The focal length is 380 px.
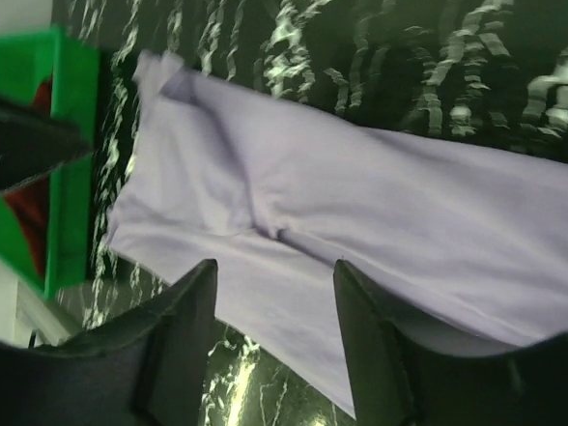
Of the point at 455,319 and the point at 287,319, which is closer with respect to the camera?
the point at 455,319

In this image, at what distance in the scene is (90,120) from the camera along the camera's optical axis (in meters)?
0.528

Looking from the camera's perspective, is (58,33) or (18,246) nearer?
(58,33)

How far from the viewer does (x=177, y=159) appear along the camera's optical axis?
416mm

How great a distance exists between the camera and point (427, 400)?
61mm

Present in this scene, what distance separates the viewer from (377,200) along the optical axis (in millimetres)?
288

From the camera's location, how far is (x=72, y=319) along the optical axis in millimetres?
620

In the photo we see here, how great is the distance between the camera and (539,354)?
40 mm

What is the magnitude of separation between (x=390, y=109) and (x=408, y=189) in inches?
2.41

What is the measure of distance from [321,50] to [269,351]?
273 millimetres

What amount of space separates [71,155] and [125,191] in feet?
0.581

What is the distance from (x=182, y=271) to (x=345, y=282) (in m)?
0.310

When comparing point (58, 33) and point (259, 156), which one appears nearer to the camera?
point (259, 156)

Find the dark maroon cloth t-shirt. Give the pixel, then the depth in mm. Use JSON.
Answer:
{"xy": [30, 213], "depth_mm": 480}

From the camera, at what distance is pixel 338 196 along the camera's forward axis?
30.7cm

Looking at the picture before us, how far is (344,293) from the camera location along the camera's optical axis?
0.134 meters

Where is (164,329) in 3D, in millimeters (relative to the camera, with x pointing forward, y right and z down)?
(84, -27, 26)

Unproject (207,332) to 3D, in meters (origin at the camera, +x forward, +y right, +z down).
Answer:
(0.135, -0.028, 0.043)
